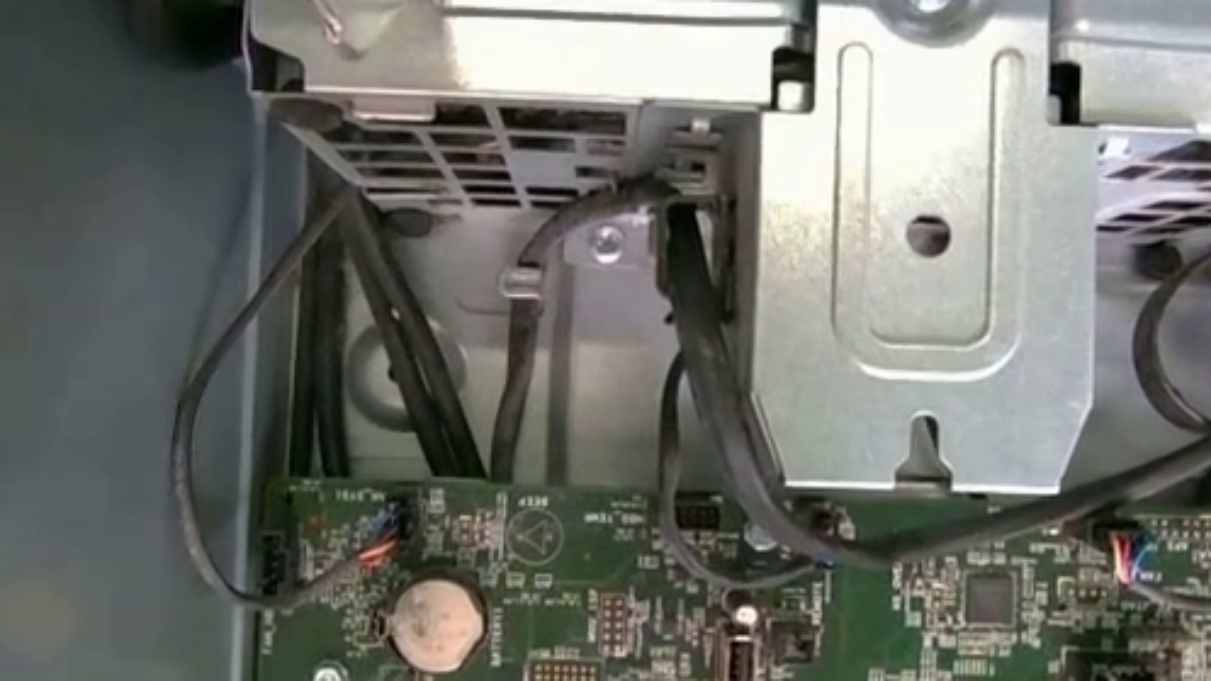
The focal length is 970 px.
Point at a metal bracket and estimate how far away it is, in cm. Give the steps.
Pixel: (917, 212)
Edges: (746, 190), (1094, 198)
Size in the image = √((1094 − 746)² + (198 − 190)²) = 348 px
Physical size ≈ 4.9 cm
Depth = focal length × physical size / size in the image = 970 × 4.9 / 348 = 13.7 cm
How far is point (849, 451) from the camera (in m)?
0.134
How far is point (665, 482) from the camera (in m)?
0.214
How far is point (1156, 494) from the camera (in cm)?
22.5
